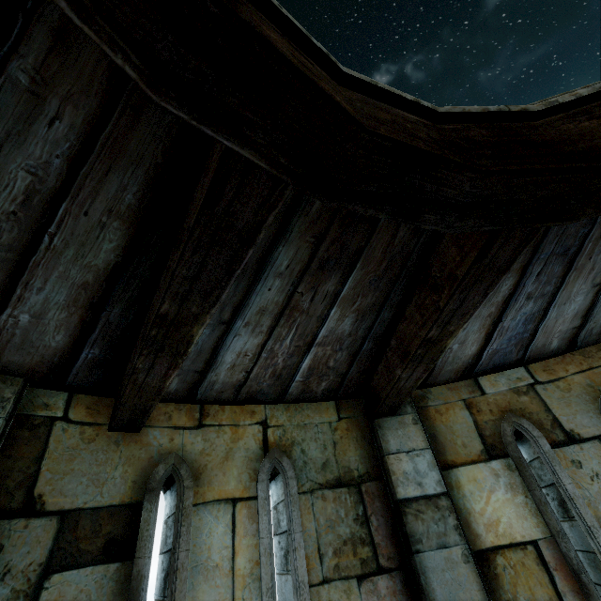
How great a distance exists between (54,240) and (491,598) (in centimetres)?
388

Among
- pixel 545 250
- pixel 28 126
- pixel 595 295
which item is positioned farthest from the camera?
pixel 595 295

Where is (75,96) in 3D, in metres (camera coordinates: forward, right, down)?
(0.96, -0.72, -0.65)

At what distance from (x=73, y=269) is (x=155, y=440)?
5.76 feet

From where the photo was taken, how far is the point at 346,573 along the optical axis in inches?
96.7

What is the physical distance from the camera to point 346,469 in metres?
2.96

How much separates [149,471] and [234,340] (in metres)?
1.35

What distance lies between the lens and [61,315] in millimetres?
1716

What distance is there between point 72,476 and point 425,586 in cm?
281

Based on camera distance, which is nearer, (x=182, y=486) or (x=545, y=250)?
(x=545, y=250)

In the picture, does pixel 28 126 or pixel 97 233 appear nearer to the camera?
pixel 28 126

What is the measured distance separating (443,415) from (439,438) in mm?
252

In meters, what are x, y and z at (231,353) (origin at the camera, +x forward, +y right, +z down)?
(2.30, -0.53, 0.41)

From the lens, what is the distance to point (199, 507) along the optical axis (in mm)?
2445

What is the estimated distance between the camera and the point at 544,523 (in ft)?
8.63

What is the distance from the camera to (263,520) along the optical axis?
251 centimetres

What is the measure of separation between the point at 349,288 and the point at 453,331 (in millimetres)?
714

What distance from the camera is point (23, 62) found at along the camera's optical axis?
2.89 feet

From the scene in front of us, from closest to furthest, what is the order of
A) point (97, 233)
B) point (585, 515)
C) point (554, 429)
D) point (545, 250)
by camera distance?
1. point (97, 233)
2. point (545, 250)
3. point (585, 515)
4. point (554, 429)

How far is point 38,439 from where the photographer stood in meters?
2.14

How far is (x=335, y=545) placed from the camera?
2.56 m

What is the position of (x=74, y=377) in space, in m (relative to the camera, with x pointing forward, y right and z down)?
(2.24, -1.69, 0.57)

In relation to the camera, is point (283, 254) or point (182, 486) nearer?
point (283, 254)
